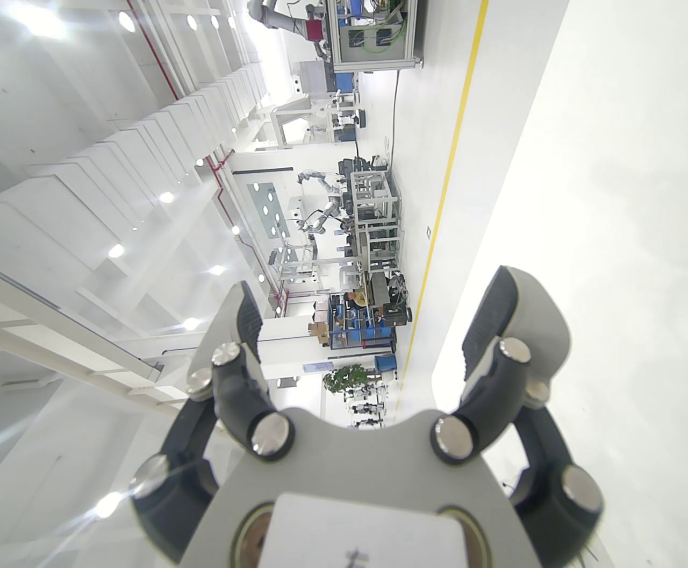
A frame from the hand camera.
Is the surface at (380, 393) nearer than 9 ft to the camera or not?
1: No
2: Yes
-> 1: No
What's the camera depth reading for the surface at (360, 182)?
1: 13.8 ft
2: 30.3 ft
-> 1: 13.8 ft
need distance the surface at (303, 147) to the surface at (113, 523)
1: 11.5 ft
2: 25.1 ft
-> 2: 25.1 ft
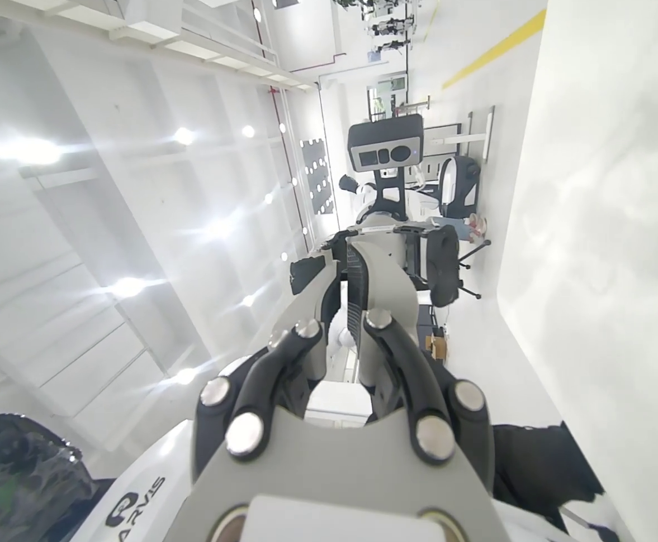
Is the surface at (227, 86) nearer than 27 ft to the camera or not?
1: No
2: Yes
-> 2: Yes
What's the camera depth reading for the surface at (52, 118)?
1: 28.5 ft
2: 16.3 ft
3: 9.3 ft
-> 3: 9.3 ft
need distance the surface at (546, 537) to the surface at (397, 284)
1: 1.6 ft
2: 0.8 ft
-> 1: 1.6 ft
